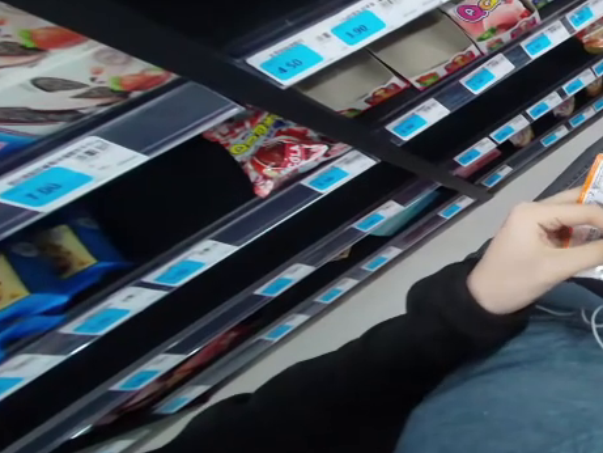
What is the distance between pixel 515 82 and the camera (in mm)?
759

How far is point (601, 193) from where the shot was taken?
23.0cm

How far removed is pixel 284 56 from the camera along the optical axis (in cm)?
42.7

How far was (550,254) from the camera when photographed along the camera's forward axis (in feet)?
0.696

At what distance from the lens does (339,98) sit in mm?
656

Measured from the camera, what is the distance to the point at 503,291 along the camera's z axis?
0.237 m

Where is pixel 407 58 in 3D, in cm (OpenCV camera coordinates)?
(9.0, -28.9, 60.1)

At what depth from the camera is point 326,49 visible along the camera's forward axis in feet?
1.376

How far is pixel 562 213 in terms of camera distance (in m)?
0.225

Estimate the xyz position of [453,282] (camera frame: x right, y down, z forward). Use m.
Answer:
(0.070, 0.048, 0.267)

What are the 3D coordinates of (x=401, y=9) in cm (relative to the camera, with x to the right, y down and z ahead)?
(5.1, -25.1, 38.9)

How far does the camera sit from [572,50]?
2.325 ft
